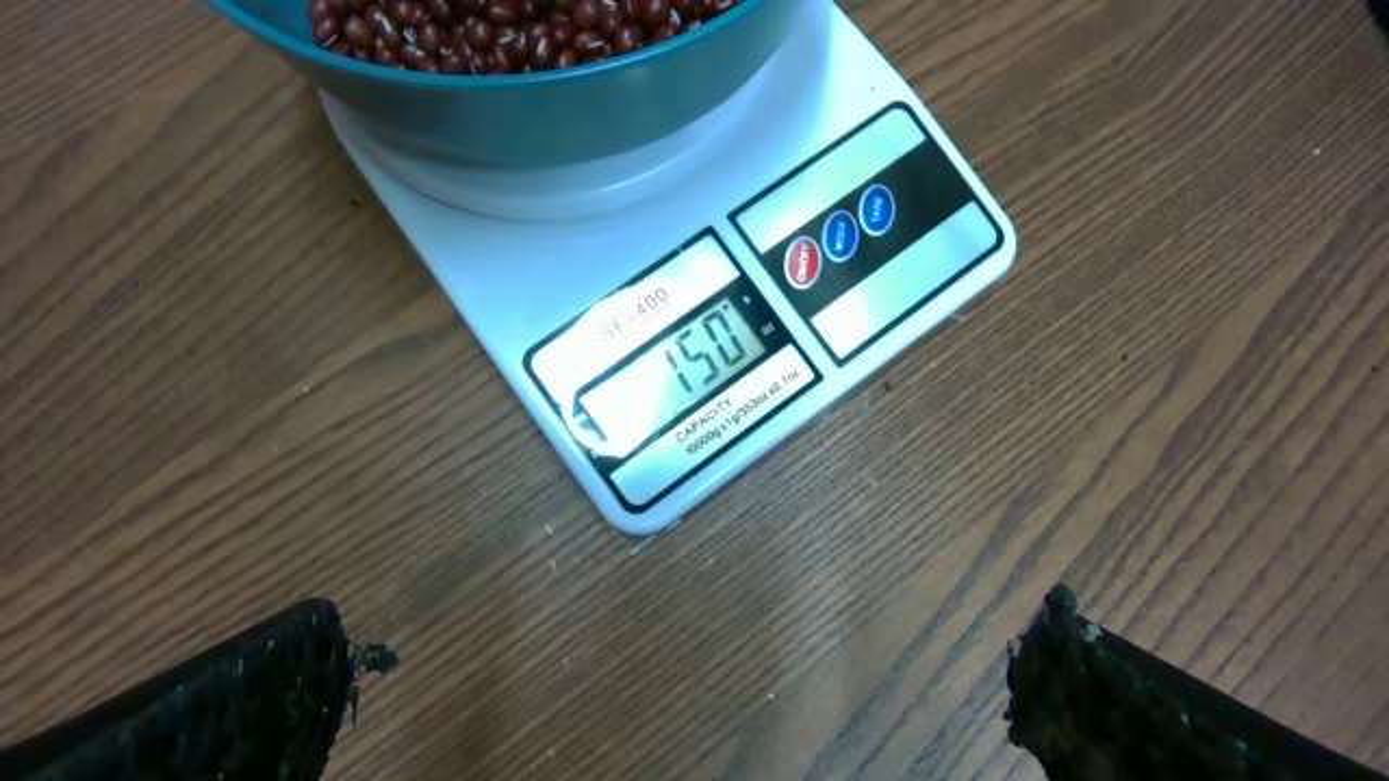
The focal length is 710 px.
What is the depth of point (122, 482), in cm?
20.9
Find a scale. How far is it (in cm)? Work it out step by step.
Pixel: (686, 280)
Edges: (474, 328), (870, 43)
Size in the image = sqrt((870 - 474)**2 + (328 - 43)**2) = 488 px
Actual size ~ 15.0 cm
Distance = focal length * actual size / size in the image = 710 * 15.0 / 488 = 21.8 cm
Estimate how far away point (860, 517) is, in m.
0.212
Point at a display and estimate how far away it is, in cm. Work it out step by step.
Pixel: (686, 365)
Edges: (595, 429), (747, 321)
Size in the image = sqrt((747 - 595)**2 + (429 - 321)**2) = 186 px
Actual size ~ 5.4 cm
Distance = focal length * actual size / size in the image = 710 * 5.4 / 186 = 20.6 cm
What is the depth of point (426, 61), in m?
0.177
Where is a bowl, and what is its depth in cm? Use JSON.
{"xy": [548, 118], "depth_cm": 14.3}
